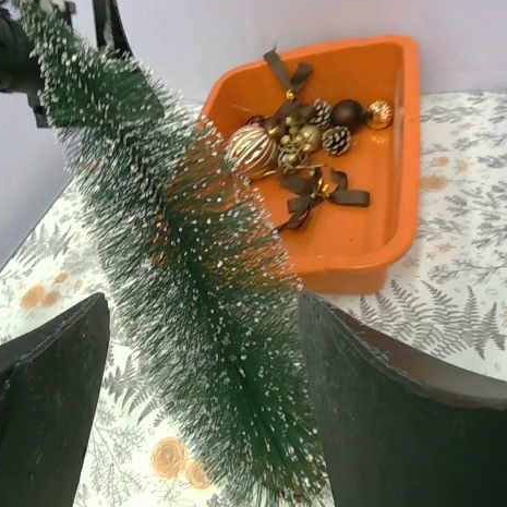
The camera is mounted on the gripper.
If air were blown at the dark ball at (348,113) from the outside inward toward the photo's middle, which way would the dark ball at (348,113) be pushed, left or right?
left
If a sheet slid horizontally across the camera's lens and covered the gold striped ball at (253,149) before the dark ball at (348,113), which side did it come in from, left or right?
left
